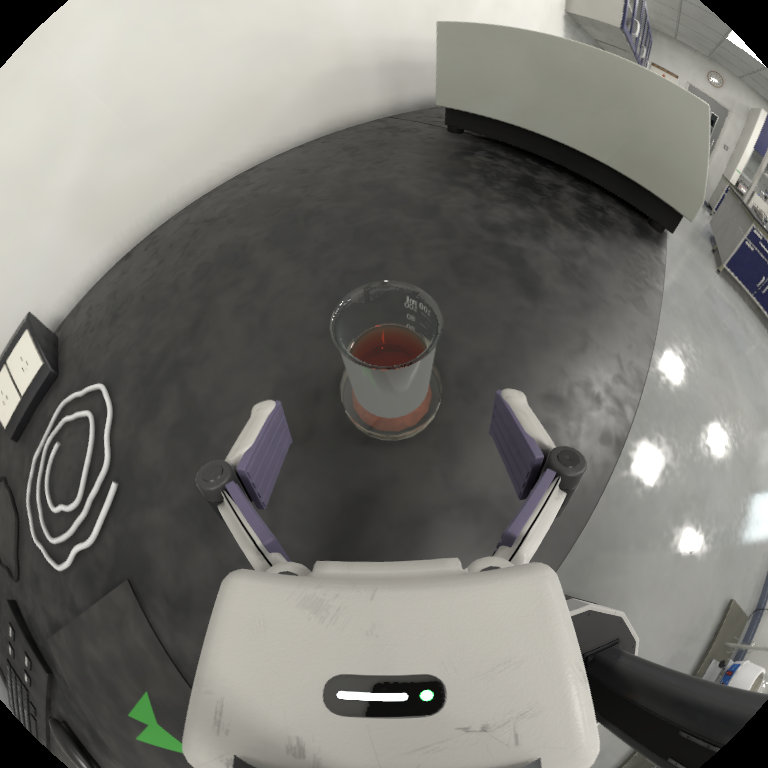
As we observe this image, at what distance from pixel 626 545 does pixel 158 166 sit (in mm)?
1710

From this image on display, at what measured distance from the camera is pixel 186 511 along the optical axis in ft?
0.61

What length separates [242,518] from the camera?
0.248ft

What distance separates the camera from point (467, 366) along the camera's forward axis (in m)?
0.23

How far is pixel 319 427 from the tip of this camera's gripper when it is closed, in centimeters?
9.4

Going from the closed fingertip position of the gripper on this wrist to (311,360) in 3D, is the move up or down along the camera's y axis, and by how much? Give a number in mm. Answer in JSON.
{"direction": "up", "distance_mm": 34}

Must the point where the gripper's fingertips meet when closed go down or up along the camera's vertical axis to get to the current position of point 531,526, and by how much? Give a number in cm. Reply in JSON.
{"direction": "down", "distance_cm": 2.4}

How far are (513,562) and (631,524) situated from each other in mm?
1270

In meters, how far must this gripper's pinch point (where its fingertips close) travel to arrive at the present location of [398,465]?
0.08

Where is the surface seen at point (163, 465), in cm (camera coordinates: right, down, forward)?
(-19.0, 7.0, 20.3)

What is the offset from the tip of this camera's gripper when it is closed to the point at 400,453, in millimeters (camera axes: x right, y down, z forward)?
(9, 33, 67)

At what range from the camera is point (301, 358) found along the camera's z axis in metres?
0.24

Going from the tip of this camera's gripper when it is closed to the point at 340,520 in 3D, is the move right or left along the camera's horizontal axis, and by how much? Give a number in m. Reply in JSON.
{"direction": "left", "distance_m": 0.031}

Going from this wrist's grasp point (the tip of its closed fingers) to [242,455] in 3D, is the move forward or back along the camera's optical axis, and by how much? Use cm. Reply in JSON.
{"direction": "back", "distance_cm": 3.6}

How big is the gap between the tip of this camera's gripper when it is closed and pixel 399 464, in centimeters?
7.6

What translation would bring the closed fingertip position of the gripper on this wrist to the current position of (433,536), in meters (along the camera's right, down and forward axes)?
(0.030, 0.084, 0.041)

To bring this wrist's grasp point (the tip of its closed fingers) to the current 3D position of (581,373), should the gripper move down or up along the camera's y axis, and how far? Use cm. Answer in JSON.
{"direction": "up", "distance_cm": 2.4}

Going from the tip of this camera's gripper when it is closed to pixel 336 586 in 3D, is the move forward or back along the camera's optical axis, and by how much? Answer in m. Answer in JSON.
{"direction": "back", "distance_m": 0.088}

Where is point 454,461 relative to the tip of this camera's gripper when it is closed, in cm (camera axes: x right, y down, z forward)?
(4.6, 3.8, 6.2)

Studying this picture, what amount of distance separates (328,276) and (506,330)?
17.8 centimetres
